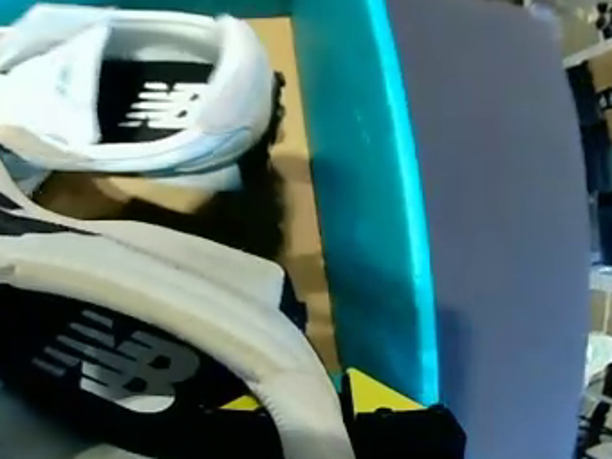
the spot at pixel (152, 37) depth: 181 mm.
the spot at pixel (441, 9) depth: 302 mm.
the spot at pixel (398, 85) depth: 143 mm.
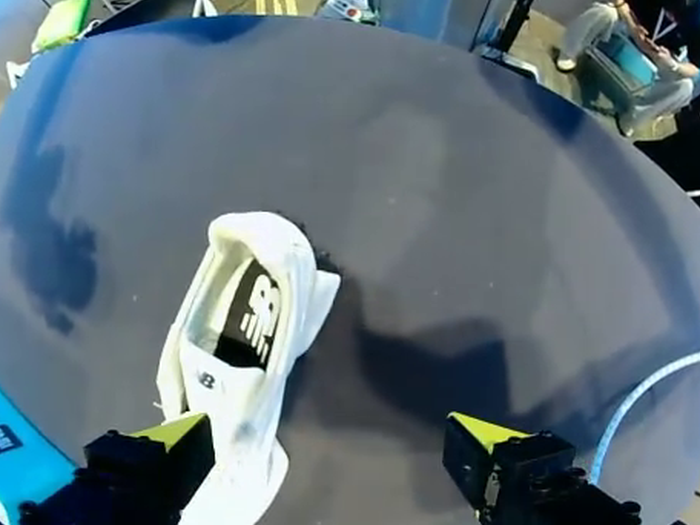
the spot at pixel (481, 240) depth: 282 mm.
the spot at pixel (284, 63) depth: 321 mm.
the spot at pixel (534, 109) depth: 311 mm.
